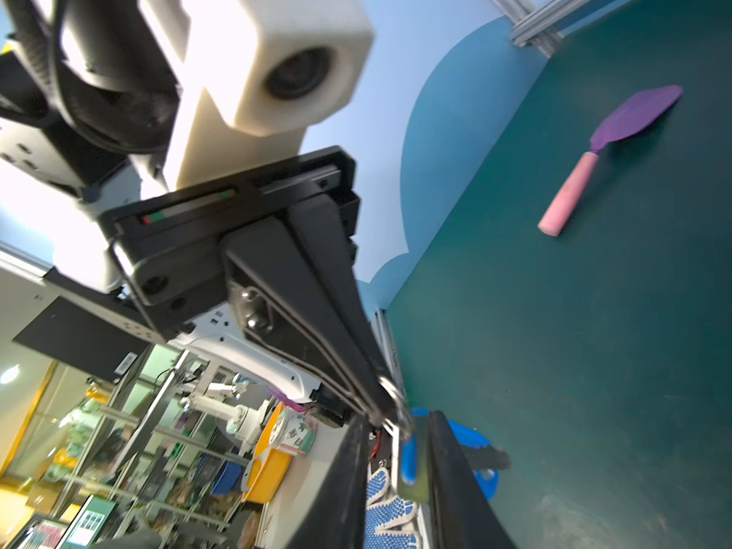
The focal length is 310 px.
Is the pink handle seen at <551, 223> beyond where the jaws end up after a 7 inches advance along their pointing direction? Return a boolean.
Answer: true
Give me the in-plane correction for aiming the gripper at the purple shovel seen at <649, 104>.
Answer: 11.8 inches to the right, 2.7 inches up
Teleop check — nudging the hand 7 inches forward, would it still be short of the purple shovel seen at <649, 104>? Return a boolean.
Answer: true
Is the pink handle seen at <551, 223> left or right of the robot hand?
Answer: right
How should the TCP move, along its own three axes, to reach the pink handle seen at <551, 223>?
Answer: 7.8 inches to the right, 2.2 inches down, 11.5 inches forward
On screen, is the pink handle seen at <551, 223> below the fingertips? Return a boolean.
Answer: false
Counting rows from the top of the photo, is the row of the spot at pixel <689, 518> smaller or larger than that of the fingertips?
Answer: larger
